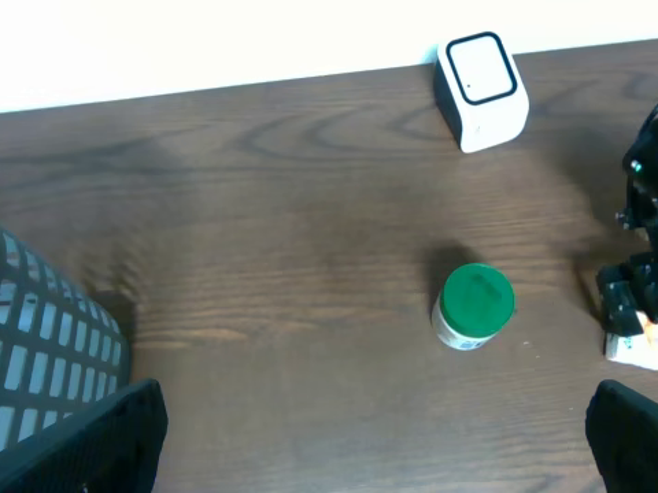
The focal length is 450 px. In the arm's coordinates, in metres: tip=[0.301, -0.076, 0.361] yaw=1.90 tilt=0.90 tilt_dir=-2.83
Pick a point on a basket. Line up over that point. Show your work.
Basket: at (30, 347)
Going straight down, the gripper lands at: (361, 445)
Error right in the picture ≈ -0.219 m
Error up in the picture ≈ 0.052 m
Picture right, in the arm's axes = (cos(yaw), sin(yaw)) = (cos(1.90), sin(1.90)) = (-0.323, 0.946)
Picture up, in the arm's axes = (-sin(yaw), cos(yaw)) = (-0.946, -0.323)
Move = error right × picture right + error up × picture up = -0.219 × (-0.323, 0.946) + 0.052 × (-0.946, -0.323) = (0.022, -0.224) m
New position = tip + move = (0.301, -0.076) + (0.022, -0.224) = (0.323, -0.300) m
Distance to move = √(0.022² + (-0.224)²) = 0.225 m
Lined up already (within 0.02 m)? 0.225 ≥ 0.02, so no
